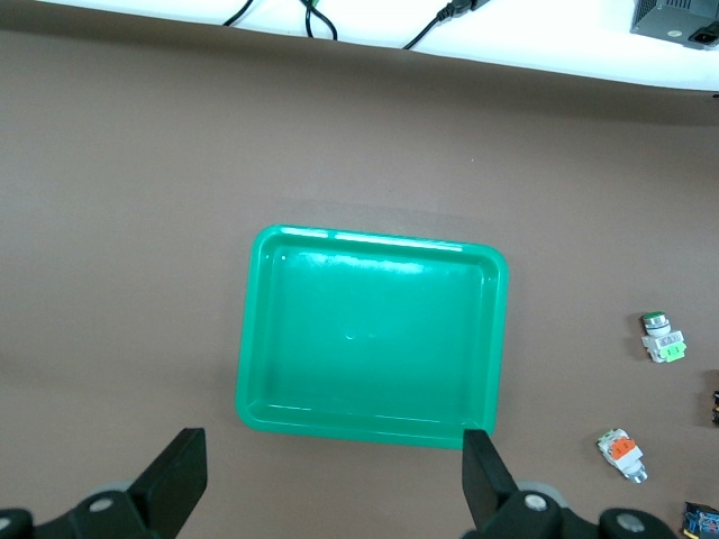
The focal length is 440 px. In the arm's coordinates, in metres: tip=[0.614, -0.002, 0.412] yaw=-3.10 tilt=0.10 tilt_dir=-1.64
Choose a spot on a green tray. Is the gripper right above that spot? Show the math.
Green tray: pixel (373, 331)
Spot straight below the gripper: (352, 324)
Gap right in the image ≈ 0.027 m
Gap up in the image ≈ -0.009 m
Image right, in the arm's axes = (cos(yaw), sin(yaw)) = (cos(-3.10), sin(-3.10)) = (-0.999, -0.042)
Image up, in the arm's axes = (-sin(yaw), cos(yaw)) = (0.042, -0.999)
Move = gap right * image right + gap up * image up = 0.027 * (-0.999, -0.042) + (-0.009) * (0.042, -0.999) = (-0.027, 0.008) m
New position = tip + move = (0.614, -0.002) + (-0.027, 0.008) = (0.587, 0.006) m
Distance to move = sqrt((-0.027)^2 + 0.008^2) = 0.028 m
Lined up (within 0.02 m)? 0.028 >= 0.02, so no
